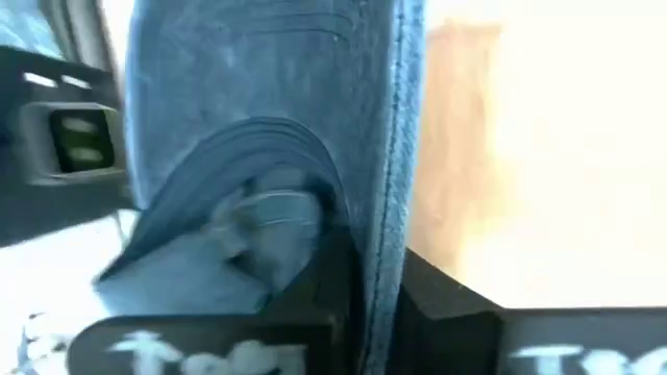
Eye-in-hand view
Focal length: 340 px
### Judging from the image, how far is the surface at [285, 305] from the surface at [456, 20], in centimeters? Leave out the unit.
12.5

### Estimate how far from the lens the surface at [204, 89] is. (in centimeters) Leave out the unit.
17.4

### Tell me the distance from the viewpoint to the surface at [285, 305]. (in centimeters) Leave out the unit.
6.0

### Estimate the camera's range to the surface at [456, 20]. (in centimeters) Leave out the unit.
13.1

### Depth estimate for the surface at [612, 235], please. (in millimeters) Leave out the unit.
118

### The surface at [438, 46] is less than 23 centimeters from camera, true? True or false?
True

